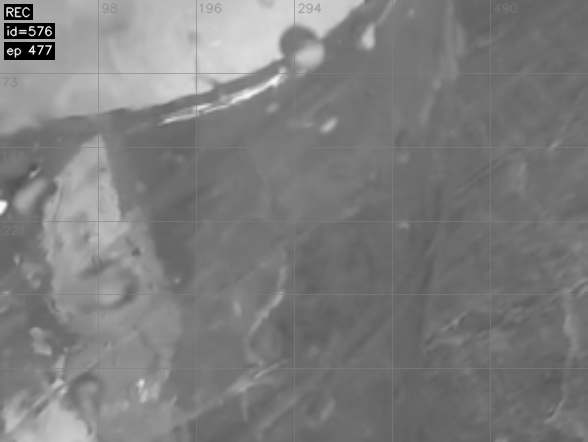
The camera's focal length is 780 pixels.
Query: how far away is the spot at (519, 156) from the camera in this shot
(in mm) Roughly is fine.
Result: 293
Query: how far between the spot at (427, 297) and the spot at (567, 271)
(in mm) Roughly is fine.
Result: 51
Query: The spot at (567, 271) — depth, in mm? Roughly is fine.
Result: 257
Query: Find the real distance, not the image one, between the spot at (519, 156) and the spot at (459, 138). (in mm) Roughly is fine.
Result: 30
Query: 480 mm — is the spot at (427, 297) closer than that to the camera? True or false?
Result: true
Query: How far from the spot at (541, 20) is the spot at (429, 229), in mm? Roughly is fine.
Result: 97
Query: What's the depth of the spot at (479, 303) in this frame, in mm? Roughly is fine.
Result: 271
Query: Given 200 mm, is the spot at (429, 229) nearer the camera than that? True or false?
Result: false
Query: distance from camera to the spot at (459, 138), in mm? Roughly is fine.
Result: 316
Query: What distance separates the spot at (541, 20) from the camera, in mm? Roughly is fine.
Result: 321
